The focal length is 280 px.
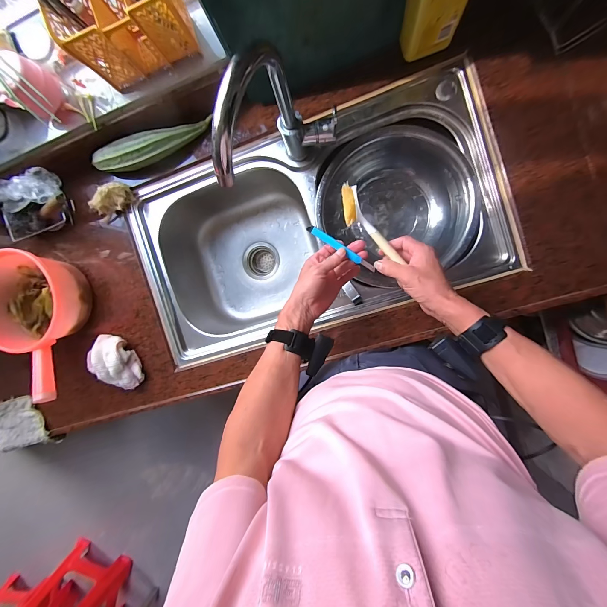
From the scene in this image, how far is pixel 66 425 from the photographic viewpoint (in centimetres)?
73.6

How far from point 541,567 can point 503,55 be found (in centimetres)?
73.2

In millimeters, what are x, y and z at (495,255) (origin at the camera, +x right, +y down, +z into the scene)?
(378, -95, 557)

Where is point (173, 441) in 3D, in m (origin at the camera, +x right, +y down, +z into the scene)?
(-0.983, 1.041, 2.138)

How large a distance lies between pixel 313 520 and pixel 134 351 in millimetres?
602

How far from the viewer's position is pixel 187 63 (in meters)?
0.529

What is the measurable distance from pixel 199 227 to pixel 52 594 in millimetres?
2241

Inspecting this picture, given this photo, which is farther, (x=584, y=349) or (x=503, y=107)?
(x=584, y=349)

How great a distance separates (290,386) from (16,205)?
74.7 cm

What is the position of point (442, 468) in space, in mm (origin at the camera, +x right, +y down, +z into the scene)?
(121, 143, 245)

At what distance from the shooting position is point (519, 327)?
1123 mm

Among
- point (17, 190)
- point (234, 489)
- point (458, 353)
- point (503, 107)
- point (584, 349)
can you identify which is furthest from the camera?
point (584, 349)

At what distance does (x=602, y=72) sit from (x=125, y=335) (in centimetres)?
106.7

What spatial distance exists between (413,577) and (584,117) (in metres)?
0.734

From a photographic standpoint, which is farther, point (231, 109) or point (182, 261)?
point (182, 261)

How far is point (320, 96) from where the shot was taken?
56.5cm

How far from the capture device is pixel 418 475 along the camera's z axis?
0.243 meters

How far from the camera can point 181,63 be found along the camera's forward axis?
0.527 metres

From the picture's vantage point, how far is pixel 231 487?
0.986 ft

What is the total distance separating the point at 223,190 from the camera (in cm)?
74.9

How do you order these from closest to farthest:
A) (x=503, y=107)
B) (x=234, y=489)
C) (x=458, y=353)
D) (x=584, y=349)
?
(x=234, y=489), (x=458, y=353), (x=503, y=107), (x=584, y=349)

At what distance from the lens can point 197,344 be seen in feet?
2.267

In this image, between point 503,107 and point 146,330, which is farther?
point 146,330
